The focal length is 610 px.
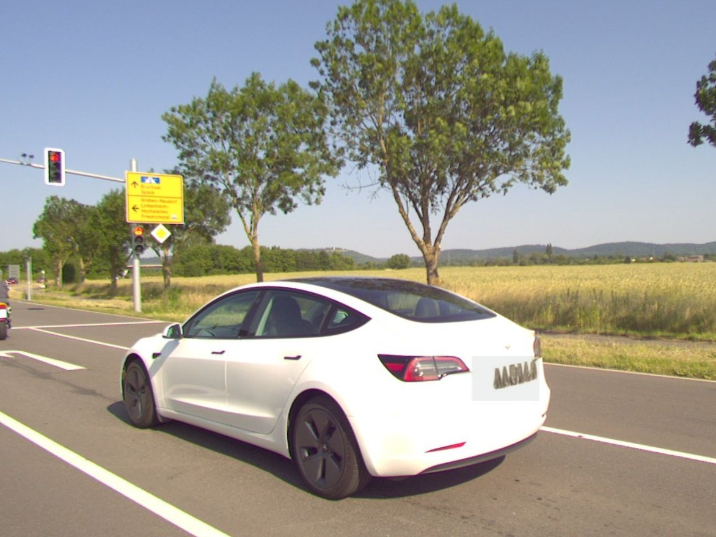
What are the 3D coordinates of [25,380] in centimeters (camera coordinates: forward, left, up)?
(928, 469, -156)

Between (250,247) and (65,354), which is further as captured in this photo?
(250,247)

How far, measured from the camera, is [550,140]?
2591cm

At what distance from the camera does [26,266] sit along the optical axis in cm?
4444

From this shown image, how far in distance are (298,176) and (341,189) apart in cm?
718

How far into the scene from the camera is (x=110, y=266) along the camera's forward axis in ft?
193

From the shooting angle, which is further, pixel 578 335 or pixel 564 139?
pixel 564 139

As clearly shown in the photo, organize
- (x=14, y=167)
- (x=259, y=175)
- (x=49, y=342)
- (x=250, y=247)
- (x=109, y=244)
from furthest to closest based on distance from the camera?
(x=109, y=244), (x=250, y=247), (x=259, y=175), (x=14, y=167), (x=49, y=342)

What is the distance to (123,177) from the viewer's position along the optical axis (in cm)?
2558

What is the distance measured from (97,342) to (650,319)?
49.1 ft

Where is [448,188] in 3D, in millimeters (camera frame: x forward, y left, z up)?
(24950, -3756, 3221)

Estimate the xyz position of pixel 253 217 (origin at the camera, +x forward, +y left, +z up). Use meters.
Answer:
(35.43, 5.77, 2.82)

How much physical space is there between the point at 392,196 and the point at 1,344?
47.2 ft

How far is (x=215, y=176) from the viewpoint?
3808 cm

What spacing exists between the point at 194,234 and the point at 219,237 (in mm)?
1823

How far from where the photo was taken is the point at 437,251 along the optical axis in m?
24.7

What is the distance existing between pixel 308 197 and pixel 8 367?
2305 centimetres

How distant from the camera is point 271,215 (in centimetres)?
4016

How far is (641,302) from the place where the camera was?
20.6m

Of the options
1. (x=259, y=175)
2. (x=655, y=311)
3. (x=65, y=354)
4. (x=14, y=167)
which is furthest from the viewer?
(x=259, y=175)

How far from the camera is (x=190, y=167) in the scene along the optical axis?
37.9 m

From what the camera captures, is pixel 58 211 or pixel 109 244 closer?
pixel 109 244

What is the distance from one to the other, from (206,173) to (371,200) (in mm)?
13644
